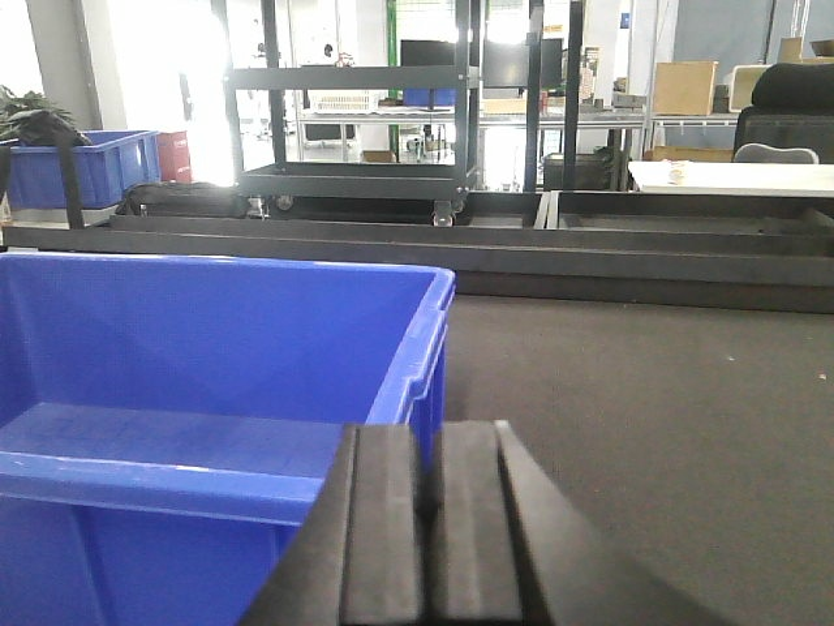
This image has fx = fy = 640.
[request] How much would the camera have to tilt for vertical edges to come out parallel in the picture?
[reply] Roughly 22°.
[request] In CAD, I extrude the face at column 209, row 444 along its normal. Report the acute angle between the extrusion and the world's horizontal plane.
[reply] Roughly 88°.
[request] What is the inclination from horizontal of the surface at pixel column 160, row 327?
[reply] Roughly 83°.
